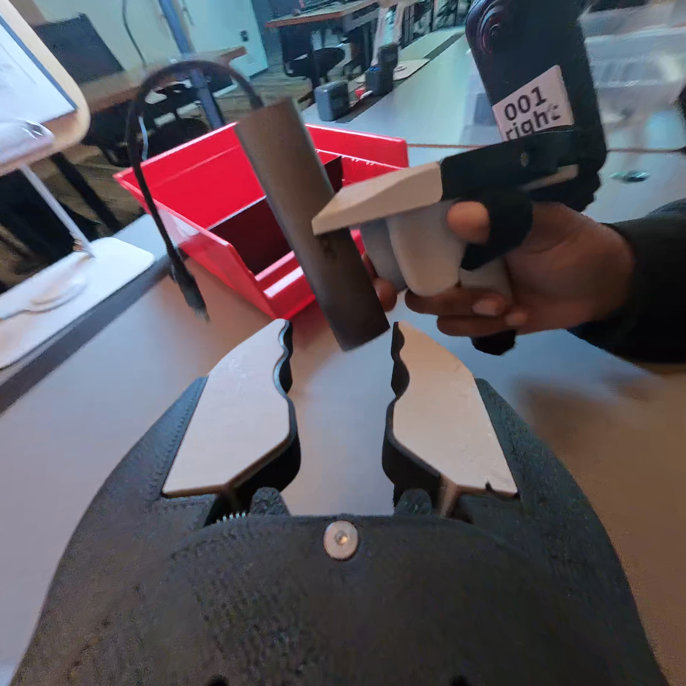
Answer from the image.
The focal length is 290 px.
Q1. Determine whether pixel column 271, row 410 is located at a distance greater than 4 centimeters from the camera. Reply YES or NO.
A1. YES.

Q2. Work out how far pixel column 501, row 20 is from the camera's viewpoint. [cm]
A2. 14.7 centimeters.

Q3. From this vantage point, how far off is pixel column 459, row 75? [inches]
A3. 30.2 inches.

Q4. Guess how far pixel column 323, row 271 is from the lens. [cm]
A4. 13.4 centimeters.

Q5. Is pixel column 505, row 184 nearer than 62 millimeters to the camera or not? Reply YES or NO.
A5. NO.

